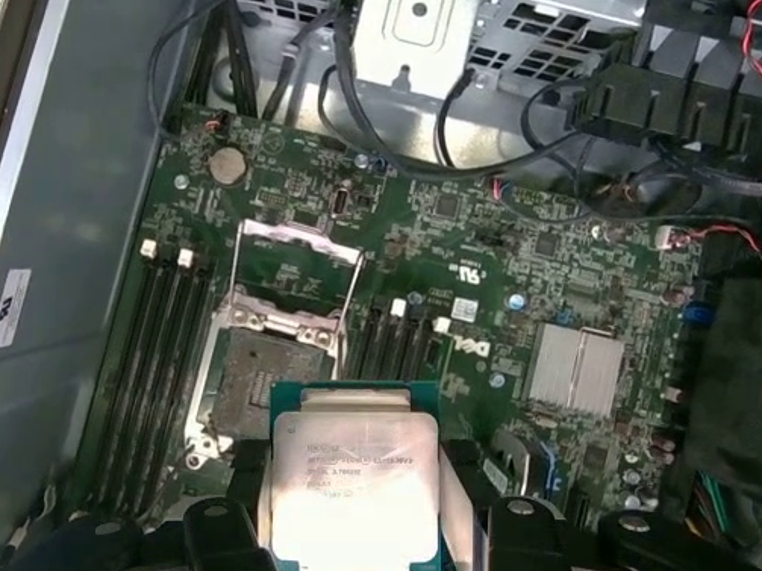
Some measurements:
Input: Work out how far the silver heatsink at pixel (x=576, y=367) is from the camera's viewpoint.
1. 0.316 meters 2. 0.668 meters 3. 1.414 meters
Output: 1. 0.316 meters
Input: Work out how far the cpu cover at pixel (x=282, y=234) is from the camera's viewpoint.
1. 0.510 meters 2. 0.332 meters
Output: 2. 0.332 meters
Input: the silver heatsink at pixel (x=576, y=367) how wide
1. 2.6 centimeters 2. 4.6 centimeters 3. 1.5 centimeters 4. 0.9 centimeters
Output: 2. 4.6 centimeters
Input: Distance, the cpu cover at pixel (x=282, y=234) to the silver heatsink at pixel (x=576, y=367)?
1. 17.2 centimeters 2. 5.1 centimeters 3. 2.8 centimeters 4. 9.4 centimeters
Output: 1. 17.2 centimeters
